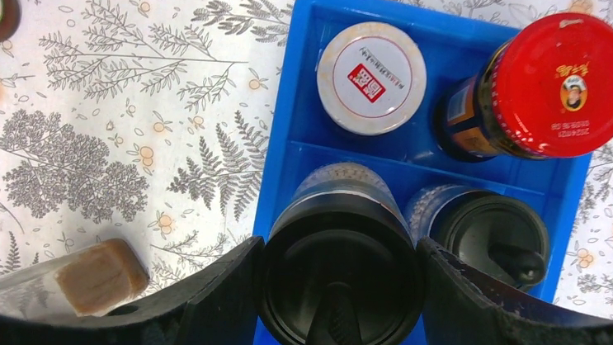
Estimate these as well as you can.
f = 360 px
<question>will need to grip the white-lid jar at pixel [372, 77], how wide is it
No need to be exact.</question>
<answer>Maybe 2 in.</answer>
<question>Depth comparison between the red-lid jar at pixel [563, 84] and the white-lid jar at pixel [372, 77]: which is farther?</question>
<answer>The farther one is the white-lid jar.</answer>
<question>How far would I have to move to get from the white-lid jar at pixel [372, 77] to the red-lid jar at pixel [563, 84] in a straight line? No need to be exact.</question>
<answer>4 in or so.</answer>
